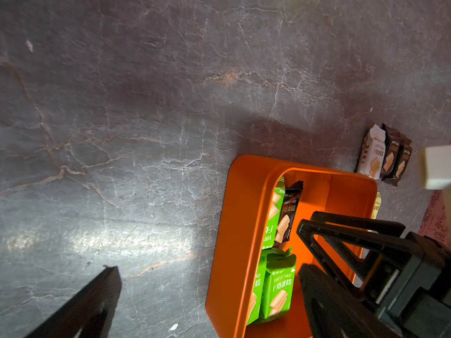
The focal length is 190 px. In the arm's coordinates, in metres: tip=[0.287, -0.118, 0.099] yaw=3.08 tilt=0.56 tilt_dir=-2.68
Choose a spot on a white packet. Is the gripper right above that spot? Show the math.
White packet: pixel (373, 150)
Going straight down, the gripper lands at: (163, 209)
Error right in the picture ≈ 0.338 m
Error up in the picture ≈ 0.032 m
Picture right, in the arm's axes = (cos(yaw), sin(yaw)) = (cos(3.08), sin(3.08)) = (-0.998, 0.062)
Picture up, in the arm's axes = (-sin(yaw), cos(yaw)) = (-0.062, -0.998)
Move = error right × picture right + error up × picture up = 0.338 × (-0.998, 0.062) + 0.032 × (-0.062, -0.998) = (-0.339, -0.011) m
Target = tip + move = (0.287, -0.118) + (-0.339, -0.011) = (-0.052, -0.129) m
Length of the move = √((-0.339)² + (-0.011)²) = 0.339 m
Lined up (within 0.02 m)? 0.339 ≥ 0.02, so no
